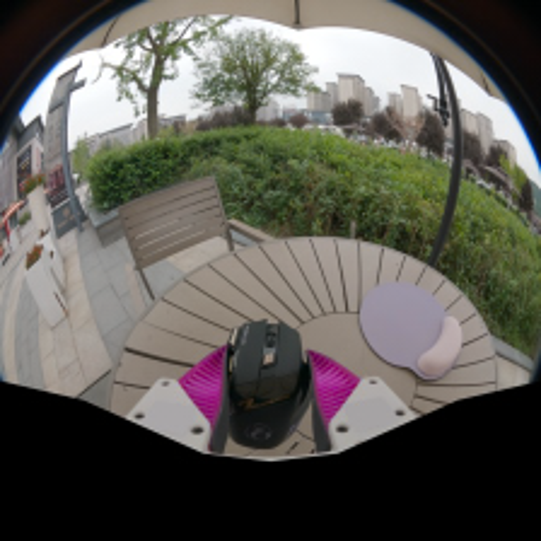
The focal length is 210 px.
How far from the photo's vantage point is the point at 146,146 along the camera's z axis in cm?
230.3

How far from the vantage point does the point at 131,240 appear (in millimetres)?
751

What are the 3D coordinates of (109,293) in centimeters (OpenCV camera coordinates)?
(-148.8, 21.9, 151.8)

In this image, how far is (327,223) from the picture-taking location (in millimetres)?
1802

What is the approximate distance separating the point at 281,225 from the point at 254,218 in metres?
0.369

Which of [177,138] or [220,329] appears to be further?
[177,138]

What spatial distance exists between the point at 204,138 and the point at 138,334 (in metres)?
3.594

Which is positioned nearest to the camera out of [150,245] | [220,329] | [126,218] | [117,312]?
[220,329]

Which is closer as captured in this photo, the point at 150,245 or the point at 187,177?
the point at 150,245

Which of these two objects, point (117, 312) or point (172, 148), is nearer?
point (117, 312)

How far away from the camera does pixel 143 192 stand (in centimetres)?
263.9

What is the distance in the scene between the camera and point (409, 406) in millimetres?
212

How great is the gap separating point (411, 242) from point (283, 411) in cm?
167.7

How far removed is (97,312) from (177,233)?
1.273 m

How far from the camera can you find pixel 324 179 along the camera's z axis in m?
1.713

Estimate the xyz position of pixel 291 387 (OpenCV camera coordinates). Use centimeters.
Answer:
(1.2, 6.9, 11.0)

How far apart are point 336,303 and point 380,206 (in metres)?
1.368

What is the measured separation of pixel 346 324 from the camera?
14.07 inches

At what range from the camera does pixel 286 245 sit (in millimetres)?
580

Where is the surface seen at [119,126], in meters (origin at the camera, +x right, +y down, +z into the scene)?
(-3.293, -3.110, 2.764)

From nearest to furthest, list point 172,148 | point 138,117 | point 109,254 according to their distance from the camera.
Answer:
point 109,254, point 172,148, point 138,117

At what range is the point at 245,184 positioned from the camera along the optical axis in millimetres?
2216

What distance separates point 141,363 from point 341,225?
1.781m
